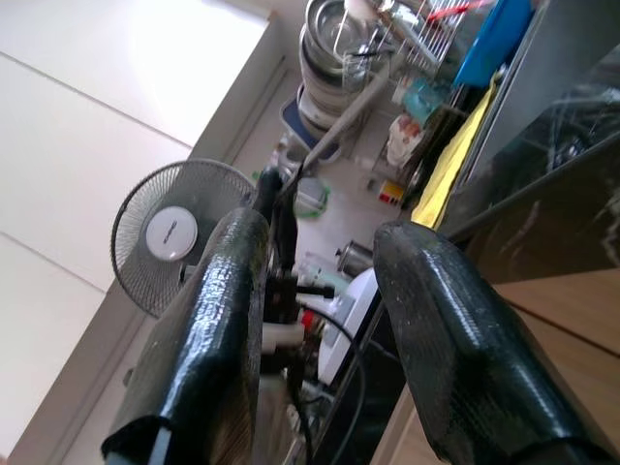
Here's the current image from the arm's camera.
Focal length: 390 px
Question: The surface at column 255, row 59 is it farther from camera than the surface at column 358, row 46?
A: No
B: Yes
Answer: B

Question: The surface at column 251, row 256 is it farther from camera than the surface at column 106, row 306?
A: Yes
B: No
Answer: B

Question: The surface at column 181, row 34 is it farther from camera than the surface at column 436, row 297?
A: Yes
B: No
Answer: A

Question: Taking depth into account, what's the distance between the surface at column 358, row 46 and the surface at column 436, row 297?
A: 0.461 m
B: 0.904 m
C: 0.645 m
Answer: B

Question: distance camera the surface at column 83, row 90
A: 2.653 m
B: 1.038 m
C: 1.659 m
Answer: B

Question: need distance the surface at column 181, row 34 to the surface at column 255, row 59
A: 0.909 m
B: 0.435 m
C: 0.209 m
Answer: C

